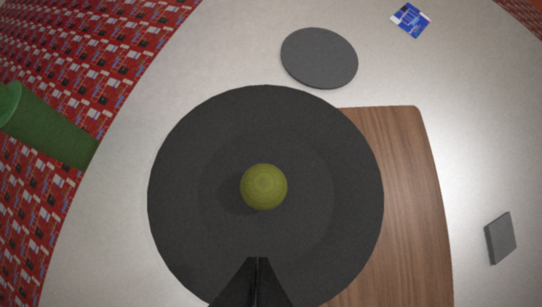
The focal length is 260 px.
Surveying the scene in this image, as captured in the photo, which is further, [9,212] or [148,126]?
[9,212]

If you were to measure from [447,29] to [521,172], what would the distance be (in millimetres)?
279

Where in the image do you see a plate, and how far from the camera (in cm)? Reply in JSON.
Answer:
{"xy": [290, 234], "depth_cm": 24.1}

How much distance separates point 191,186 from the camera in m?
0.250

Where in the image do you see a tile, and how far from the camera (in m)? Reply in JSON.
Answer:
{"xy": [500, 238], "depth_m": 0.236}

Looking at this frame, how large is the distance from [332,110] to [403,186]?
0.118m

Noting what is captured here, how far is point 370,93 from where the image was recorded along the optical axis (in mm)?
299

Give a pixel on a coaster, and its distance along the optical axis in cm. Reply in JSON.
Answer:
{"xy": [319, 58], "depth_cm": 30.7}

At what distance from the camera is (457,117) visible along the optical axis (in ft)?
0.972

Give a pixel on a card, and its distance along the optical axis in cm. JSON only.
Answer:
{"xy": [411, 20], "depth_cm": 35.0}

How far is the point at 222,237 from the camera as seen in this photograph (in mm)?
238

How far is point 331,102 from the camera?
0.959 feet

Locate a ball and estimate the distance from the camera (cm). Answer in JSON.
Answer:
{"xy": [263, 187], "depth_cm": 21.2}

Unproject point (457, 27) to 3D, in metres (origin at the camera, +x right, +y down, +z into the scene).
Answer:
(0.354, -0.239, 0.361)

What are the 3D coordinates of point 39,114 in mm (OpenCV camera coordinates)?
(-399, -68, 319)

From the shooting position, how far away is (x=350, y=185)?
0.252 meters

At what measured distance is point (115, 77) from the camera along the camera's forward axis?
1347 millimetres

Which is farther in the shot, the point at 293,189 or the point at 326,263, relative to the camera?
the point at 293,189

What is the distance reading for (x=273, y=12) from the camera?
1.105 ft

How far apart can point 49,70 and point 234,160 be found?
2.065 meters

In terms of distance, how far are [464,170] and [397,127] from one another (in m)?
0.115
